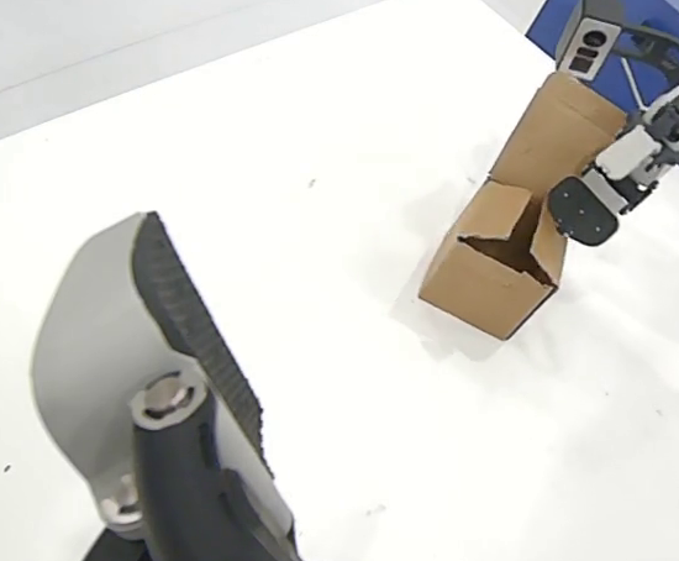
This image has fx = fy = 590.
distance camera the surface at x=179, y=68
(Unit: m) 1.533
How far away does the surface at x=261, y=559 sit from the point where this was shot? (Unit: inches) 2.9
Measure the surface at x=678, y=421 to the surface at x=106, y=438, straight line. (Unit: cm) 51.5
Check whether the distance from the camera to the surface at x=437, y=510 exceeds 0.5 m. no
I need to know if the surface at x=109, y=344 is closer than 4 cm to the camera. no
